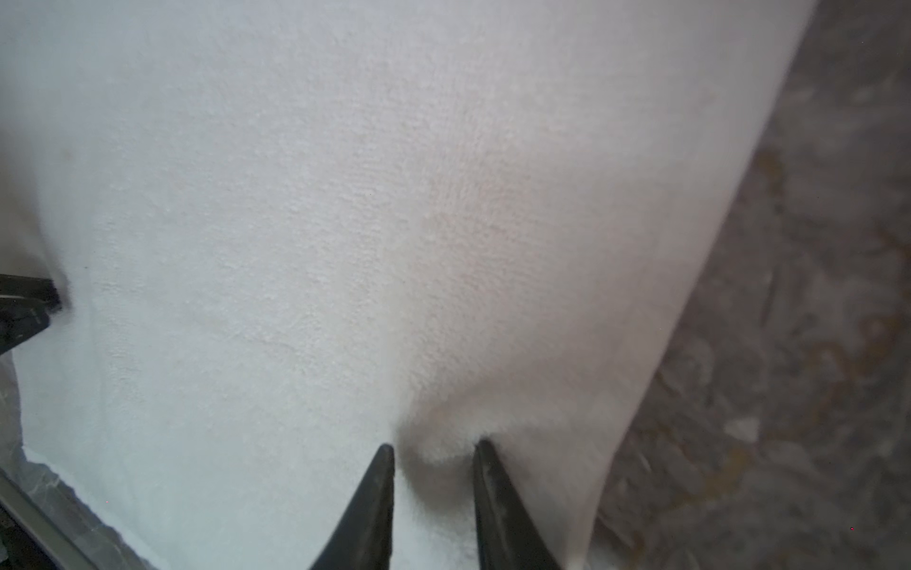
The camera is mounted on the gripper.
gripper-frame vertical shift to the plain white towel near 381,214 (meters; use signs: + is down) ... -0.063
the plain white towel near 381,214 sideways correction (meters; count right as positive) ... -0.014
